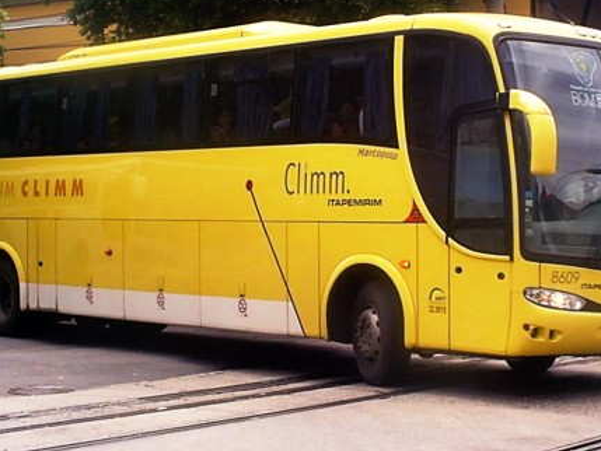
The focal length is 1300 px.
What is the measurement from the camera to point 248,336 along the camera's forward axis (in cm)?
1842

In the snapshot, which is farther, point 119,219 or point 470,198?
point 119,219

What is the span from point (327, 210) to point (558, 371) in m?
3.23

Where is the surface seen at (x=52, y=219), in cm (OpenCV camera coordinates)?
(-320, -8, 1677)

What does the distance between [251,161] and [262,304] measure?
5.02ft

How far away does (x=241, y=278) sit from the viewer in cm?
1406

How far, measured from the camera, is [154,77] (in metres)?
15.3

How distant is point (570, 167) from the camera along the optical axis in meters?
11.4

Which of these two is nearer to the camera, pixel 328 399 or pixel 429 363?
pixel 328 399

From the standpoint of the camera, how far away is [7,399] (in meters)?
11.7

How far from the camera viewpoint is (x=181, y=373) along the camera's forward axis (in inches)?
549

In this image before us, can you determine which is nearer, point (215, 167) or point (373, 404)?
point (373, 404)

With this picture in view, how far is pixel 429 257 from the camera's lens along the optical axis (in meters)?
12.0

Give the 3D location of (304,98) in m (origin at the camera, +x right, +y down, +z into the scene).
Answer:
(0.04, -1.31, 13.34)

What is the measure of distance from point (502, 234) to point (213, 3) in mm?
11308

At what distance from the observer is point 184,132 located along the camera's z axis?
14.8 meters

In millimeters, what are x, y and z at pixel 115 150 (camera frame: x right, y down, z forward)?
(-2244, -910, 15736)

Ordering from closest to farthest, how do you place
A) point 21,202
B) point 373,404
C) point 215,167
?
point 373,404 → point 215,167 → point 21,202

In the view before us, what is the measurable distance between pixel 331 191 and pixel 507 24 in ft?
8.16

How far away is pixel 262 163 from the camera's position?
13741 millimetres

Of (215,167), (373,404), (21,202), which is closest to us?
(373,404)

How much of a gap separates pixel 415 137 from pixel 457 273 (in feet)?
4.51

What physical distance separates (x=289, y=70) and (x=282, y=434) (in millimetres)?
4946
